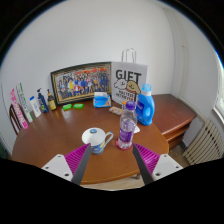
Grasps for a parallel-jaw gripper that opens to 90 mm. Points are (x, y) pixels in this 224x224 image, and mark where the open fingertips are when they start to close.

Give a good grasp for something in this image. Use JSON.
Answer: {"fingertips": [[118, 109], [140, 110]]}

